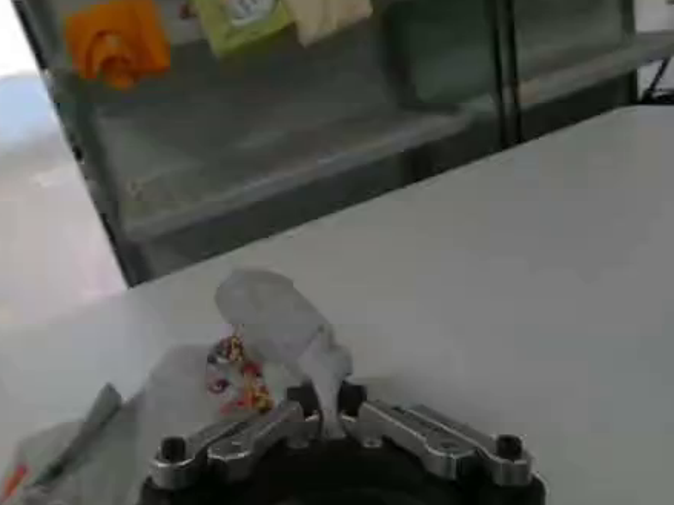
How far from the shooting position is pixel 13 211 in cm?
147.0

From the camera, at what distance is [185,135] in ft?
4.631

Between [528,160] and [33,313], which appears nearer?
[528,160]

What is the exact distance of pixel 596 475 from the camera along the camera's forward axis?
242 millimetres

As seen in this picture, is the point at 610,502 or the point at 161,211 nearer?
the point at 610,502

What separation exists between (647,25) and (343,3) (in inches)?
56.41

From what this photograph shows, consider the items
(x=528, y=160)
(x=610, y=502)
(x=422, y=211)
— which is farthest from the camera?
(x=528, y=160)

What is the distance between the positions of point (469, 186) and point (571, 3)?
1.548 metres

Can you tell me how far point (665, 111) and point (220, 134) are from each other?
3.500 feet

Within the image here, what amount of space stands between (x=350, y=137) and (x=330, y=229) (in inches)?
31.76

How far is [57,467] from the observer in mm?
299

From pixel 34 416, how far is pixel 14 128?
1346 millimetres

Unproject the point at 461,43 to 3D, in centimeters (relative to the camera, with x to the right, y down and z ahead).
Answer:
(36.2, -61.5, 154.6)

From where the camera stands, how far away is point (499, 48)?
3.943 ft

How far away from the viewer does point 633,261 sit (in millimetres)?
407

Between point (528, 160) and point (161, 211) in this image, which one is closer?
point (528, 160)

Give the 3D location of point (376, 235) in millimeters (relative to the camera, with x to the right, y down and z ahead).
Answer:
(42, -18, 564)

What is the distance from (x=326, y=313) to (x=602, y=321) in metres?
0.202

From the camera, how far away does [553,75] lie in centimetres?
158.0

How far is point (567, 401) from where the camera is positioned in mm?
286

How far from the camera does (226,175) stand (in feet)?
4.206

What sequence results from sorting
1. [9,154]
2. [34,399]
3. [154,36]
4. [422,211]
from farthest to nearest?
[9,154] > [154,36] > [422,211] > [34,399]

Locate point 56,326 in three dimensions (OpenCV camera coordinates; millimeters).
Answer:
(-305, 80, 522)
